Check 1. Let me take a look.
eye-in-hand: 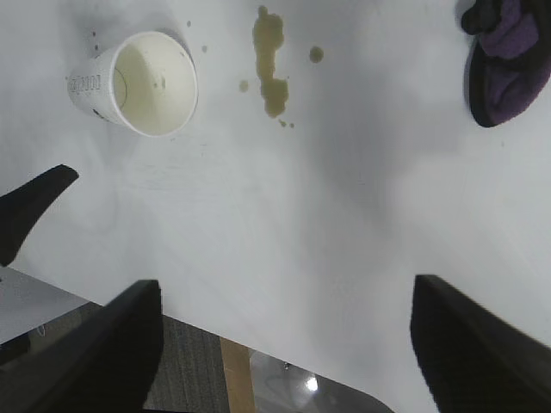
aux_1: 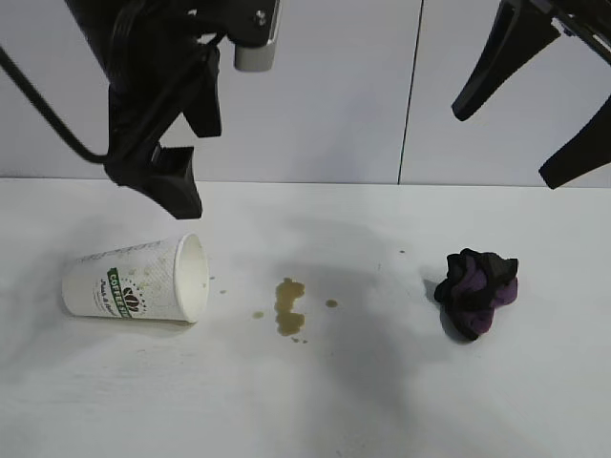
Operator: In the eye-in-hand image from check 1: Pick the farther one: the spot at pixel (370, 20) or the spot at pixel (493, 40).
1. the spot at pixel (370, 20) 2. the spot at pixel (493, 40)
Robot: 1.
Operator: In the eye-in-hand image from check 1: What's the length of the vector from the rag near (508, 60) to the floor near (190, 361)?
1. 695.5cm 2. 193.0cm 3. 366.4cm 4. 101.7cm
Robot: 2.
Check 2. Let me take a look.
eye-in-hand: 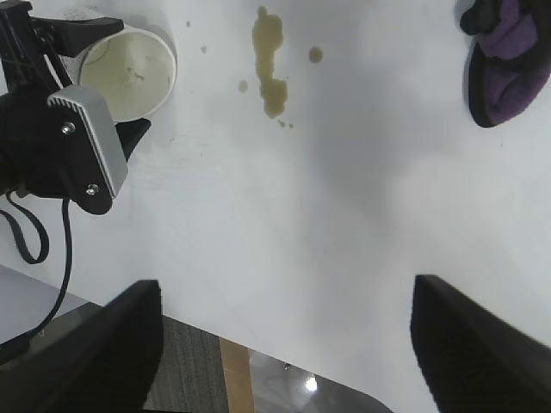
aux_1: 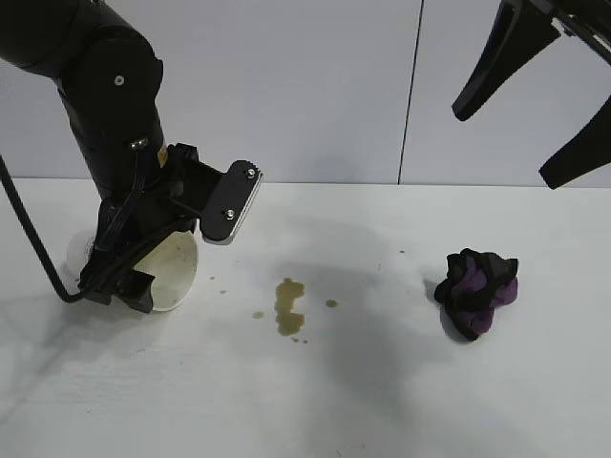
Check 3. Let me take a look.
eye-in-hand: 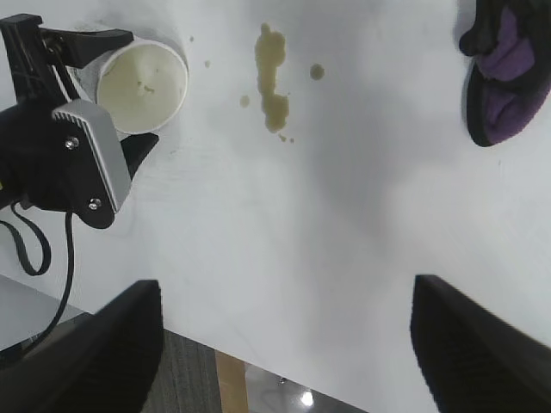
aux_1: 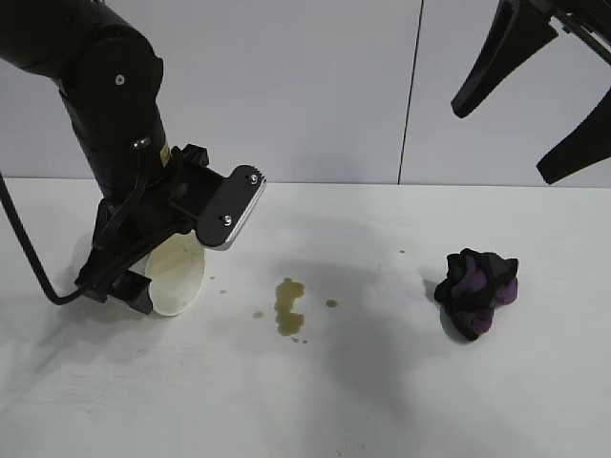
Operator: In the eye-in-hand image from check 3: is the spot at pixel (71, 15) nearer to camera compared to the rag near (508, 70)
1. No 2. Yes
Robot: 1.
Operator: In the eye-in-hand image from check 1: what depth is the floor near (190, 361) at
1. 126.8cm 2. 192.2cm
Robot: 2.
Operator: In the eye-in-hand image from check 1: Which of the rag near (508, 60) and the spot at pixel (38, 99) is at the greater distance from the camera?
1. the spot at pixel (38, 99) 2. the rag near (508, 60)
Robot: 1.
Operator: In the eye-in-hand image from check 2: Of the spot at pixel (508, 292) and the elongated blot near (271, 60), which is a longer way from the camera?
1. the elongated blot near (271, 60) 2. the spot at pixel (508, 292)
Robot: 1.
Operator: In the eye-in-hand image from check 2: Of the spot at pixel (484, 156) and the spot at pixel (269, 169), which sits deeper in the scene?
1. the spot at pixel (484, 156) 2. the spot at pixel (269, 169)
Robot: 2.
